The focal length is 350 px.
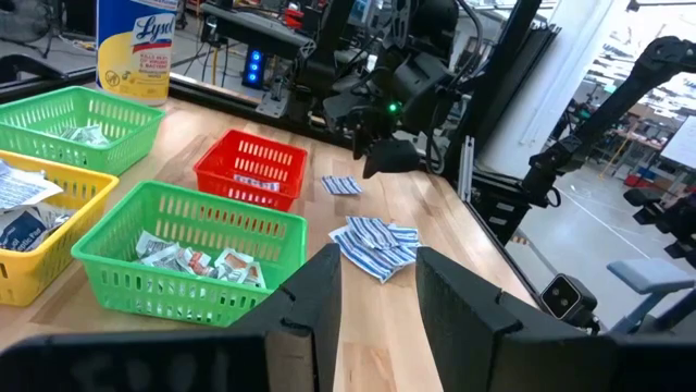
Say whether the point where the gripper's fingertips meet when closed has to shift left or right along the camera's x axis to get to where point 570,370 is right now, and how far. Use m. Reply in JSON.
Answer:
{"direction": "right", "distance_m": 0.017}

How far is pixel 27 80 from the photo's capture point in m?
0.486

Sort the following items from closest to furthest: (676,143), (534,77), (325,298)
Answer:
(325,298) → (534,77) → (676,143)

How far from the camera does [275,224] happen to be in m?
0.340

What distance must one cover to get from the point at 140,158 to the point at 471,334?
0.480 meters

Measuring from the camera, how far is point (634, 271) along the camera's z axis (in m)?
0.761

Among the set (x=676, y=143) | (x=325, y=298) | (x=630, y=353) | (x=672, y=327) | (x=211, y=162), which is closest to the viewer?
(x=630, y=353)

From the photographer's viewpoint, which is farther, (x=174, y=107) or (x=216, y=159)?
(x=174, y=107)

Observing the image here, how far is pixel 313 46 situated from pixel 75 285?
521 mm

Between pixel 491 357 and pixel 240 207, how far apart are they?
0.975 feet

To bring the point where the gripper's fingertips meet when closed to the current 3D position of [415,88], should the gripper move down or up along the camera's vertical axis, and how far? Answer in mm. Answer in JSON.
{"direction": "up", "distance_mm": 146}

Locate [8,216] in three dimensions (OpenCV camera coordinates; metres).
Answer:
(-0.233, 0.012, 0.237)

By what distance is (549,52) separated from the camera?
294.0 centimetres

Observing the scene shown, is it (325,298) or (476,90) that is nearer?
(325,298)

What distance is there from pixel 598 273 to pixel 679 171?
220.7 cm

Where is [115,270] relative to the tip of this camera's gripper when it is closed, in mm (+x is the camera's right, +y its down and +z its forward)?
(-163, 27, 117)

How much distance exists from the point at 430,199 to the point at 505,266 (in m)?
0.184

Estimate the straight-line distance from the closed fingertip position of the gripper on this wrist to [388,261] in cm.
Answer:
32.1

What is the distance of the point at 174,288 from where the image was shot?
23.7 cm

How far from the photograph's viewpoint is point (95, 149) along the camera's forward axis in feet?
1.116

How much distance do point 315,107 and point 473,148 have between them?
341 millimetres

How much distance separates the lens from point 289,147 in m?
0.473

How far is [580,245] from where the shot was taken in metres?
2.495

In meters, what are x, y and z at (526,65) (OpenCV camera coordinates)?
(1.528, -1.157, 3.041)

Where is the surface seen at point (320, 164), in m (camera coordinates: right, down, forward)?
(-0.055, -0.061, 0.630)

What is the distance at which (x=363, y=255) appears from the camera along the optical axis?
42.3cm

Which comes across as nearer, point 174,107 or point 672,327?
point 174,107
